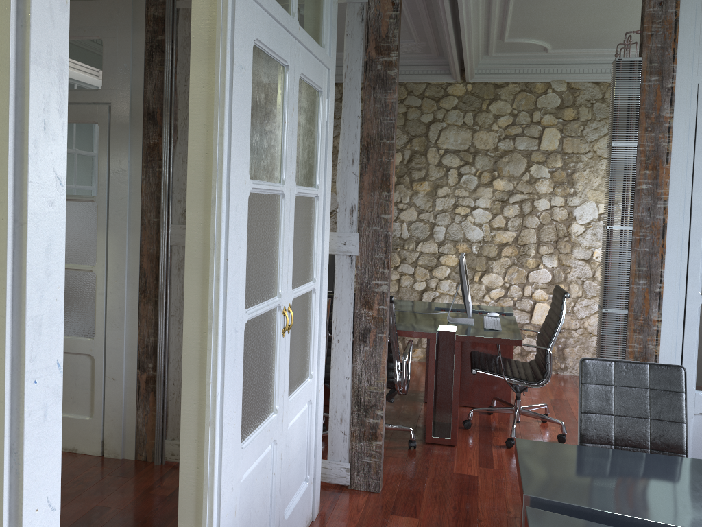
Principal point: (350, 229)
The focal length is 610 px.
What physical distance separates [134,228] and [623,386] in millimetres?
2685

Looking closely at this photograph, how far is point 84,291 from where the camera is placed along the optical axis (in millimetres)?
3604

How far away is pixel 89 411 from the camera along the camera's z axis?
3625 mm

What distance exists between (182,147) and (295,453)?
1798 millimetres

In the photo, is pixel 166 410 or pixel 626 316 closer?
pixel 626 316

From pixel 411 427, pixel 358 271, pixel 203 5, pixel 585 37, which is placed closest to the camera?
pixel 203 5

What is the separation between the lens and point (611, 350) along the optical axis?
2906mm

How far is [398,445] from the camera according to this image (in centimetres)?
393

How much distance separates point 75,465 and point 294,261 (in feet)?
6.69

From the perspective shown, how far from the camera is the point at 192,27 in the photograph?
5.82 ft

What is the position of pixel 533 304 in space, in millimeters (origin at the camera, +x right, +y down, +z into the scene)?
(1761, 720, 5850)

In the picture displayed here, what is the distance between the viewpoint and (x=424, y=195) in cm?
604

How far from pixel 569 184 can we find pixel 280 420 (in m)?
4.26

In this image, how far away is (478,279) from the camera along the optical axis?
595cm

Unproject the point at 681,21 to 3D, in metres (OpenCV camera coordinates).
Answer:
(1.53, -0.96, 2.82)

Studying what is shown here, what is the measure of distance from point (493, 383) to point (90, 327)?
294 cm

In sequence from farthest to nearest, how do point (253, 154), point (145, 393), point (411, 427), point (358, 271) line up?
point (411, 427) → point (145, 393) → point (358, 271) → point (253, 154)

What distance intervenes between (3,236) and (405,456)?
10.6 ft

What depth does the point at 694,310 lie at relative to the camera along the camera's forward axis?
2842mm

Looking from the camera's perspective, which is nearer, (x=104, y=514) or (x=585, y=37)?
(x=104, y=514)

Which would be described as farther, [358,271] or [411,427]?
[411,427]

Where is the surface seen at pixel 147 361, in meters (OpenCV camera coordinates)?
(-1.19, 0.77, 3.53)

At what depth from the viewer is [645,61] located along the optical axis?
2.84m
